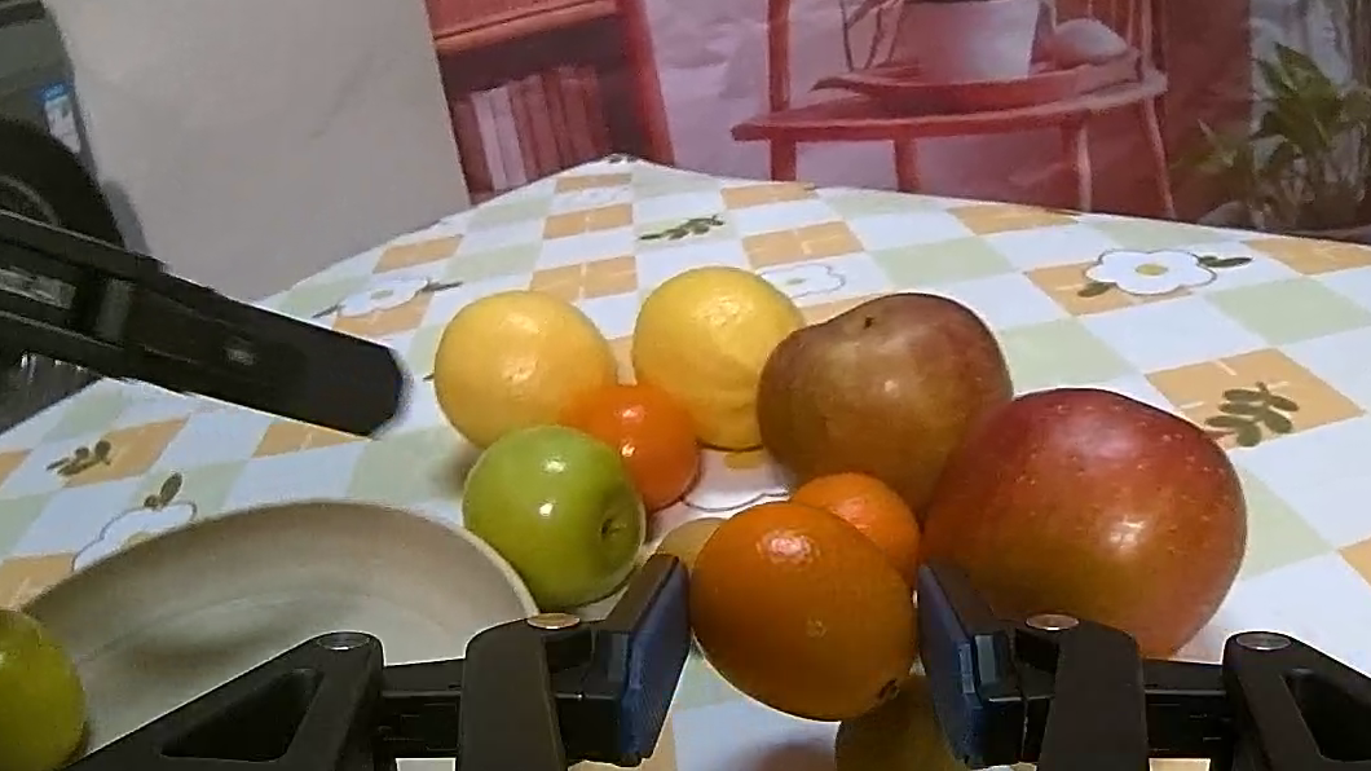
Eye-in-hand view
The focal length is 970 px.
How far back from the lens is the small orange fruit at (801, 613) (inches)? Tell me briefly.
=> The small orange fruit at (801, 613) sits about 5.2 inches away.
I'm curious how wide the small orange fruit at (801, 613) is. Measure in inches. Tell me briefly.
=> That'd be about 1.4 inches.
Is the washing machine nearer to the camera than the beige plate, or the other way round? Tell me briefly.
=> The beige plate, it seems.
